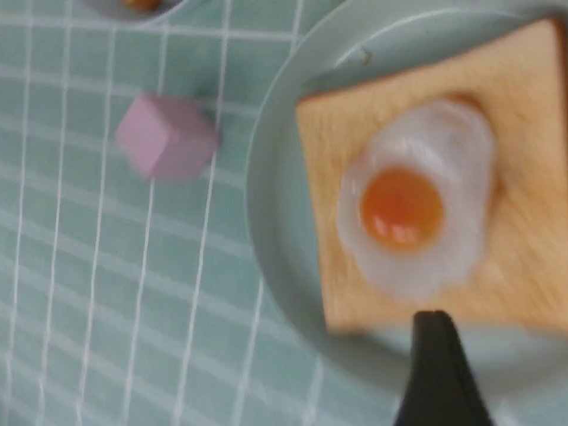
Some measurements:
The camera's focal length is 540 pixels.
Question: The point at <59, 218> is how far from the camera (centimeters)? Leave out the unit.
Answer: 40.2

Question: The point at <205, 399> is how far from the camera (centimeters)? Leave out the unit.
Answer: 32.6

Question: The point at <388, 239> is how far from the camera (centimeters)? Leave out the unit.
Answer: 21.3

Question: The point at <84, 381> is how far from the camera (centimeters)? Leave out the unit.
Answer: 40.3

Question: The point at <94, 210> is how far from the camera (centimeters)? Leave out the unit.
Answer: 37.5

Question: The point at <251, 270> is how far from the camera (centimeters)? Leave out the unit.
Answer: 29.4

